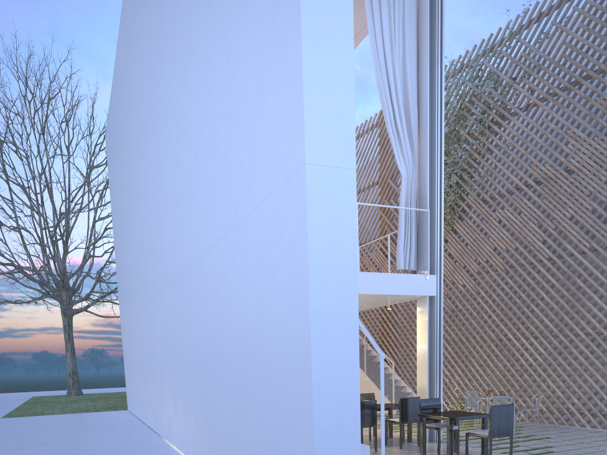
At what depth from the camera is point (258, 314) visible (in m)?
2.28

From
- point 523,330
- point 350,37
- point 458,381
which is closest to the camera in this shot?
point 350,37

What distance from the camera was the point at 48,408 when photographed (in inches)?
367

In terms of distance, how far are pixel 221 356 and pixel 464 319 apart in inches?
164

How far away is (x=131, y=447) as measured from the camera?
433cm

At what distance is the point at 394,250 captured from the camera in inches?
296

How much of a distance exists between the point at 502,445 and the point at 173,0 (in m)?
3.80

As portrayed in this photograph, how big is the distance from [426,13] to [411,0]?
18cm

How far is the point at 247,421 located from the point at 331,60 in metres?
1.49

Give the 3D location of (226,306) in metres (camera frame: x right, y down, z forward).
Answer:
(-0.41, 0.39, 2.76)

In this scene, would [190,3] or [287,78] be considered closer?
[287,78]

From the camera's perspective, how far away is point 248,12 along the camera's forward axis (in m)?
2.52

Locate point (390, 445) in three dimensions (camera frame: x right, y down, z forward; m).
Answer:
(0.74, 1.71, 3.97)

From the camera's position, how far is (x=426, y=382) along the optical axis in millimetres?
4142

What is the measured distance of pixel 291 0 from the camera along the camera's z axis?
2087 mm

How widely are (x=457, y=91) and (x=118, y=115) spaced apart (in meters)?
4.08

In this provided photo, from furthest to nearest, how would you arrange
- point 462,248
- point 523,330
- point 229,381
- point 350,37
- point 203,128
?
point 462,248 > point 523,330 > point 203,128 > point 229,381 > point 350,37

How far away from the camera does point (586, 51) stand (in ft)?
18.6

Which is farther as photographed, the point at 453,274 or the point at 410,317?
the point at 410,317

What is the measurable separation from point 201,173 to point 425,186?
79.1 inches

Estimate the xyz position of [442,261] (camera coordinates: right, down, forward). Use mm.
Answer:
(1142, 269, 4429)

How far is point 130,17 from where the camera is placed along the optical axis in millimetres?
5841

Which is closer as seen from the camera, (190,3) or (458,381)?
(190,3)
